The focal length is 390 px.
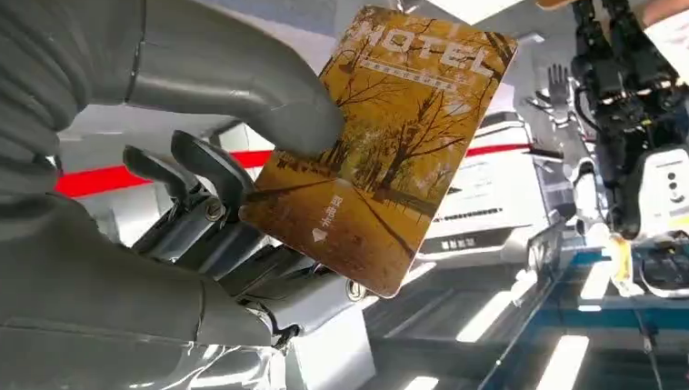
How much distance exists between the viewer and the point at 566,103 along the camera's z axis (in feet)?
5.914

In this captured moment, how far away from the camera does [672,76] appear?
1684mm

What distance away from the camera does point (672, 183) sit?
1.678 metres

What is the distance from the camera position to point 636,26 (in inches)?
68.79
